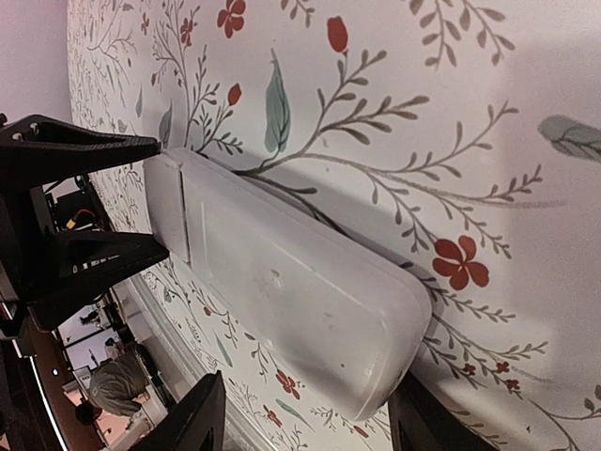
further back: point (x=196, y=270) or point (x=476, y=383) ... Point (x=196, y=270).
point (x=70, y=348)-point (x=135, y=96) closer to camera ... Point (x=135, y=96).
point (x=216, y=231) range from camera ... 10.5 cm.
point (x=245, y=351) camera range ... 17.9 cm.
